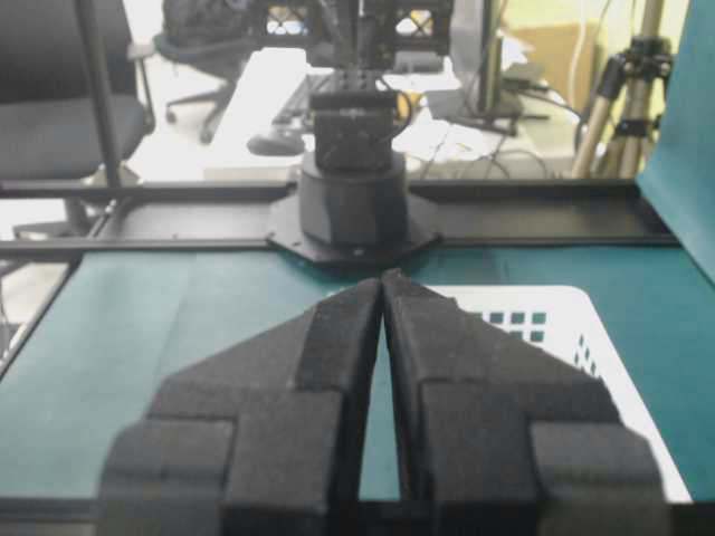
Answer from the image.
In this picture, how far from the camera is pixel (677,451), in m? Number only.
0.536

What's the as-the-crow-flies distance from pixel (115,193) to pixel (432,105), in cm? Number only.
72.3

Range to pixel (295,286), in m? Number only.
0.728

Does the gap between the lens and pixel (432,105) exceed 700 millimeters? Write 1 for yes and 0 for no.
1

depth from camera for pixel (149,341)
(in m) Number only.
0.645

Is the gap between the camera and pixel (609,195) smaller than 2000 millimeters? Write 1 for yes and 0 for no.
1

